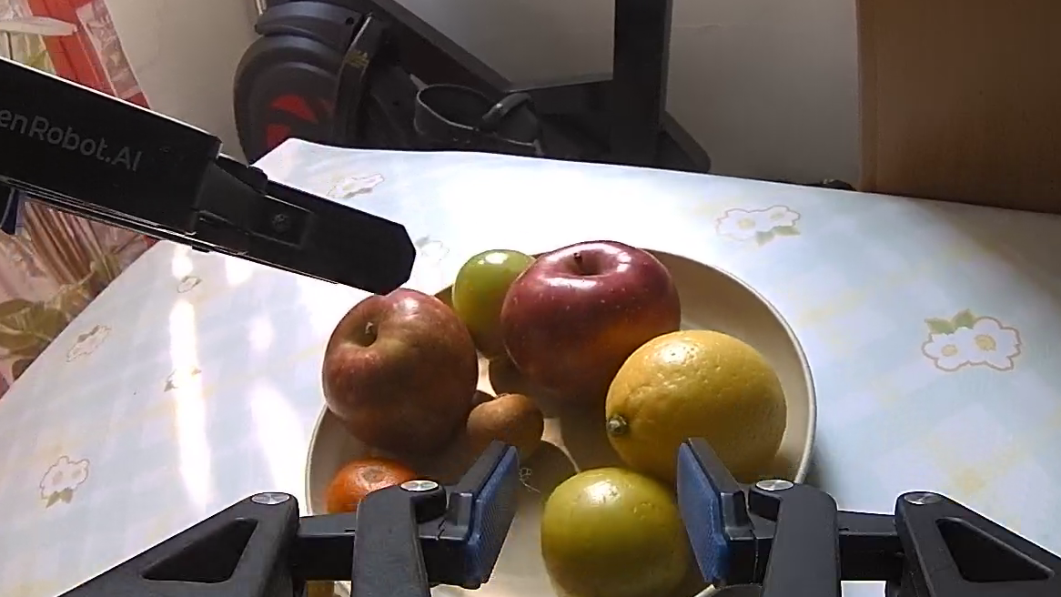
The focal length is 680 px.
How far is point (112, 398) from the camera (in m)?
0.36
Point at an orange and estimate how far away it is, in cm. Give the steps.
Pixel: (697, 404)
Edge pixels: (604, 411), (785, 401)
Size in pixels = √((785 - 604)² + (411 - 401)²) = 181 px
Physical size ≈ 5.8 cm
Distance from the camera = focal length × physical size / size in pixels = 680 × 5.8 / 181 = 21.8 cm
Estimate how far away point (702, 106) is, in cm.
107.7
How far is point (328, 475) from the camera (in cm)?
25.5
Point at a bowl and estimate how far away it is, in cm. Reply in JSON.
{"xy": [788, 338], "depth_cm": 25.6}
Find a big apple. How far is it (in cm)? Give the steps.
Pixel: (590, 320)
Edge pixels: (521, 375), (648, 253)
Size in pixels = √((648 - 521)² + (375 - 253)²) = 176 px
Physical size ≈ 6.7 cm
Distance from the camera = focal length × physical size / size in pixels = 680 × 6.7 / 176 = 25.9 cm
